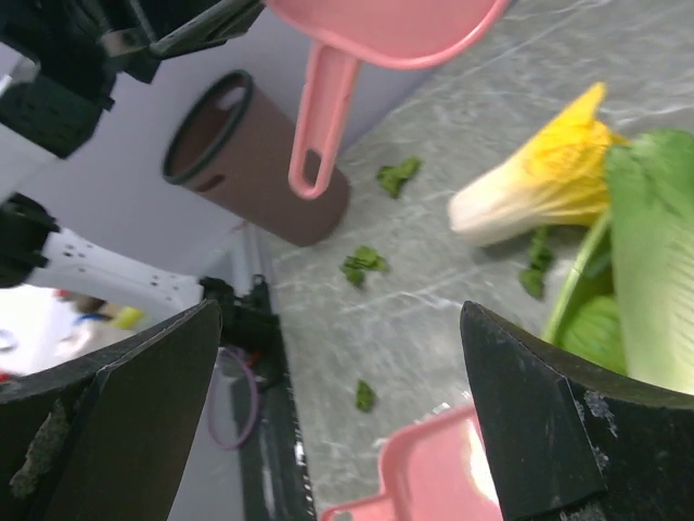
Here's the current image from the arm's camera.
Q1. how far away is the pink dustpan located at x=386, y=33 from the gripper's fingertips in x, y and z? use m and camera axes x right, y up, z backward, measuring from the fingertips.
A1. (0.017, 0.105, -0.014)

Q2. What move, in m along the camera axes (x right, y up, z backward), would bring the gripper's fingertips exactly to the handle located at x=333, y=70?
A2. (-0.004, 0.100, -0.036)

